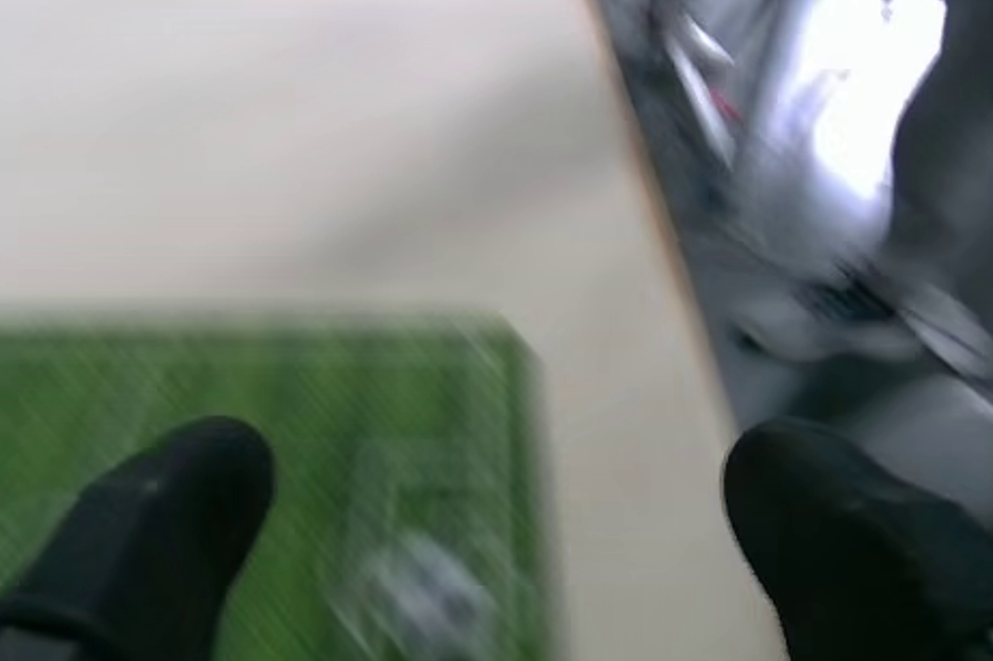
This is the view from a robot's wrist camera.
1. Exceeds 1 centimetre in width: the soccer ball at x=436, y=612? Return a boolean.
True
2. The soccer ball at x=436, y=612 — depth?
7.5 inches
